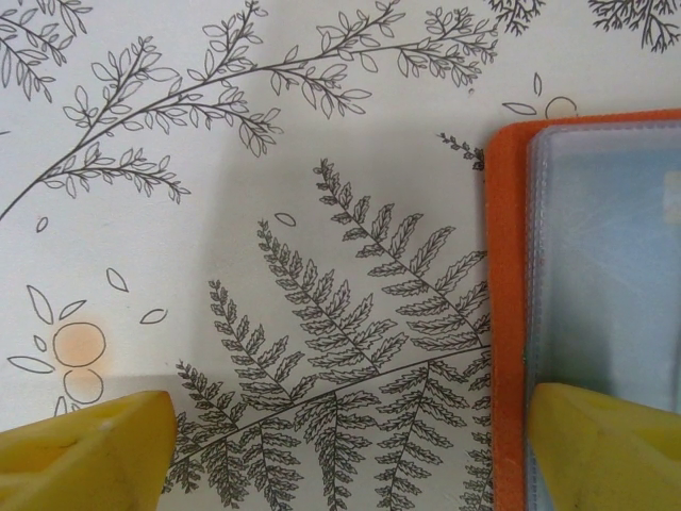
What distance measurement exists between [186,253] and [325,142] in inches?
1.64

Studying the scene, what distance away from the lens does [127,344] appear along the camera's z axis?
0.098 meters

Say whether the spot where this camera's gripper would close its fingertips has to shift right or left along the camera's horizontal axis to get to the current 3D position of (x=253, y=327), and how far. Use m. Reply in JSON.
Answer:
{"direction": "left", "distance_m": 0.023}

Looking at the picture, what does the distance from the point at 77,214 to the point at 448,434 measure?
10.2 centimetres

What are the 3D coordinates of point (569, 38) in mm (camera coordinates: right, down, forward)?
(52, -50, 94)

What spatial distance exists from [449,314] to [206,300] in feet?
0.187

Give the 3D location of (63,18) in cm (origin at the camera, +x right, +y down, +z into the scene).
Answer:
(-6.6, -5.6, 9.6)

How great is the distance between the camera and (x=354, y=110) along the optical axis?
0.096 metres

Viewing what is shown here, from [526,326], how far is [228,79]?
0.290 feet

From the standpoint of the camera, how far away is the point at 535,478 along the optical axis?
0.095 metres

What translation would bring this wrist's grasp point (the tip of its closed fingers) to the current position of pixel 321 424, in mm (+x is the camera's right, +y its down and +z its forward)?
(-7, 6, 5)

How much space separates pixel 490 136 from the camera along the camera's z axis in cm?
9.5

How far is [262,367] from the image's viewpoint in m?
0.098

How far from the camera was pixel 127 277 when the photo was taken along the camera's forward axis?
0.098 meters

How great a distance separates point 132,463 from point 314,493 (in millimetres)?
43

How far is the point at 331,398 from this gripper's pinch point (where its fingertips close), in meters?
0.006

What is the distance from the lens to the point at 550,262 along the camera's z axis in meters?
0.090

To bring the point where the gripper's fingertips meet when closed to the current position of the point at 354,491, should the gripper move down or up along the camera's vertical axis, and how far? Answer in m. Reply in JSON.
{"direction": "down", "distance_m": 0.022}

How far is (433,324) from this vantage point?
9.7cm

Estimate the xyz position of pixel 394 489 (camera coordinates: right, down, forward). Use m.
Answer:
(0.012, 0.056, 0.098)

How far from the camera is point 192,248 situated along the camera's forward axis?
0.097 m

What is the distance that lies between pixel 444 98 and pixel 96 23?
3.27 inches
